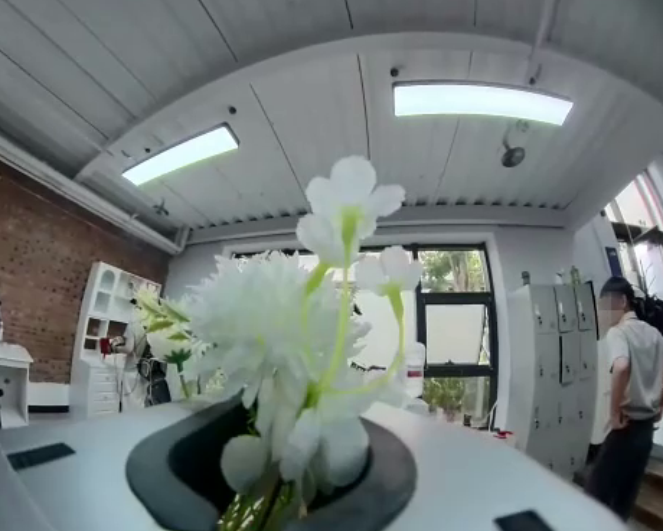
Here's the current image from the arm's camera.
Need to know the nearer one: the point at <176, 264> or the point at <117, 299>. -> the point at <117, 299>
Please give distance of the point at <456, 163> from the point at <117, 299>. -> 4.08 m
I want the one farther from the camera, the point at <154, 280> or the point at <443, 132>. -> the point at <154, 280>
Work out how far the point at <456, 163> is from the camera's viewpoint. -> 1.96 m
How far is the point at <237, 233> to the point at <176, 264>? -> 1.32 m
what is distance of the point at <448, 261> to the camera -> 2.77 m
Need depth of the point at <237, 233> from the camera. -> 2.92 m
